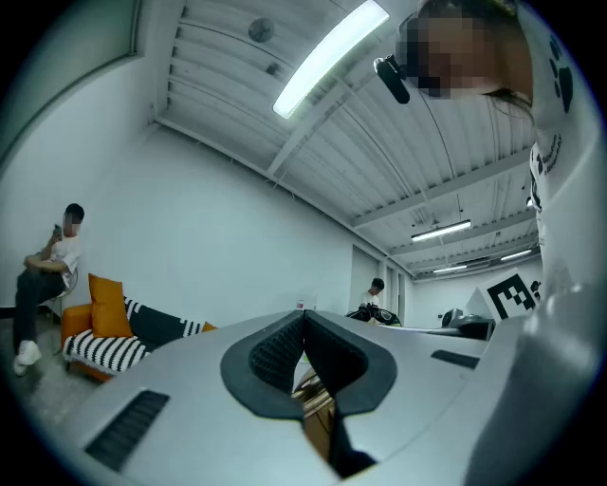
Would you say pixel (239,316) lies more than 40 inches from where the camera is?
yes
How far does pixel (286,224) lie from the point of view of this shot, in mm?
roughly 2239 millimetres
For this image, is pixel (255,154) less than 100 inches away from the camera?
yes
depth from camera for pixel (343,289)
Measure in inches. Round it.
roughly 105 inches
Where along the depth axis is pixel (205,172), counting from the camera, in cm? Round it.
roughly 163 centimetres
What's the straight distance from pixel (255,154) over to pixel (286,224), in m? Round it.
roughly 1.19 metres
